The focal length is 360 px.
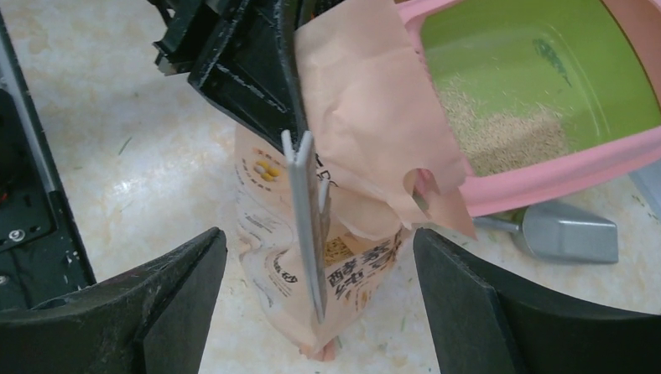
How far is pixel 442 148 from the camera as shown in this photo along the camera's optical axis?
20.7 cm

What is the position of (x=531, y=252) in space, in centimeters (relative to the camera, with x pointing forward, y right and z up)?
(44.7, 24.9, -8.2)

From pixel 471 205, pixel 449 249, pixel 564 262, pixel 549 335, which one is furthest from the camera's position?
pixel 564 262

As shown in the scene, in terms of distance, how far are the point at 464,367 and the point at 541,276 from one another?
45.0cm

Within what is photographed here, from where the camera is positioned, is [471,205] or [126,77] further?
[126,77]

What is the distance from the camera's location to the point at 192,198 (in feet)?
1.476

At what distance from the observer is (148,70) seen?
48.3cm

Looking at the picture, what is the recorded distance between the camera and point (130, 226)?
17.10 inches

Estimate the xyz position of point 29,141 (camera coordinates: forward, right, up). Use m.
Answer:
(0.444, -0.372, 0.057)

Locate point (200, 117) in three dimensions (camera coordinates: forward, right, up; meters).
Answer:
(0.476, -0.170, 0.091)

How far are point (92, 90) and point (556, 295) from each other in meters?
0.552

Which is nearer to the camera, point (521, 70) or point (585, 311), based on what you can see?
point (585, 311)

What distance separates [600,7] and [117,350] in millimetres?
644

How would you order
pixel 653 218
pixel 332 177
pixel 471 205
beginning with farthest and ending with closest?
pixel 653 218
pixel 471 205
pixel 332 177

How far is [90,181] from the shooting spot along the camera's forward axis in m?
0.442

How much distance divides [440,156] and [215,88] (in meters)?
0.141

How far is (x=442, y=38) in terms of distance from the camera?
0.528 meters

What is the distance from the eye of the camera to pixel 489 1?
1.586 ft

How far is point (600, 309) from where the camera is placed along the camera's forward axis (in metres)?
0.070

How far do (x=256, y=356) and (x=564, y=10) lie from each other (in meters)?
0.628

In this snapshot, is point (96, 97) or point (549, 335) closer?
point (549, 335)

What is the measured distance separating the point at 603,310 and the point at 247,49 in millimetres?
203

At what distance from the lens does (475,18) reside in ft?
1.670
